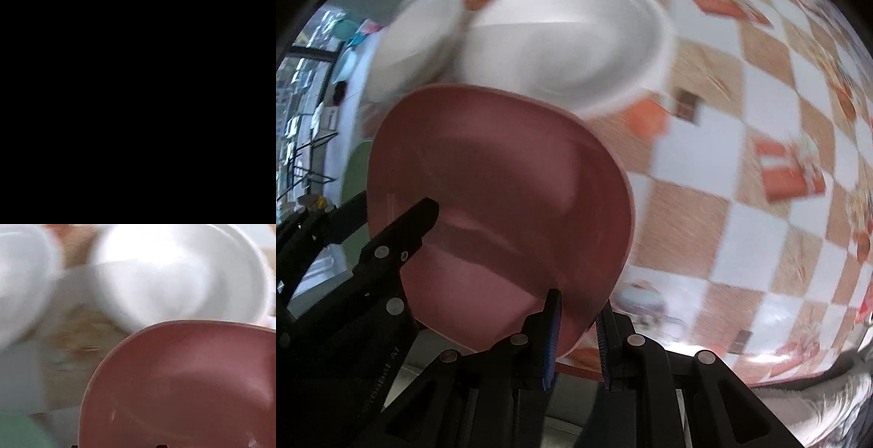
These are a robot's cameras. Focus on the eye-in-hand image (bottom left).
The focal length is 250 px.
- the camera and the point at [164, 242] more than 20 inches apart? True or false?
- false
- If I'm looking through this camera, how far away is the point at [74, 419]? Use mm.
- around 197 millimeters
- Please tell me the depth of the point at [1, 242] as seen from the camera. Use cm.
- around 20.7 centimeters
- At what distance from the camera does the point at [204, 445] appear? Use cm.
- around 12.9 centimeters
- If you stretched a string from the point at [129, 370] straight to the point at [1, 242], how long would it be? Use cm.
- around 19.1 centimeters
